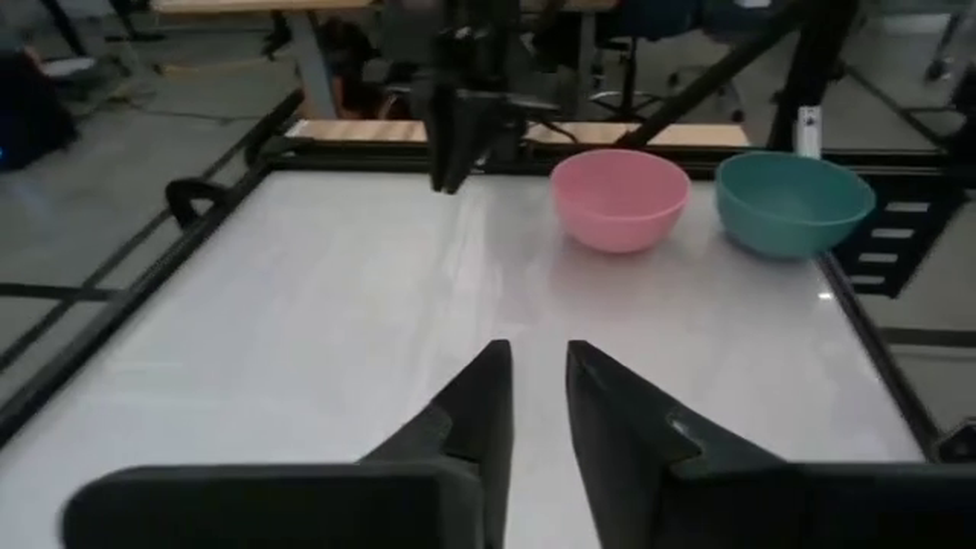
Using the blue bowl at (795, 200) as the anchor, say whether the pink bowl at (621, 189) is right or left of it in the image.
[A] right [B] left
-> [B]
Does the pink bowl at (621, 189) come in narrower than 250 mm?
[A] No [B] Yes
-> [B]
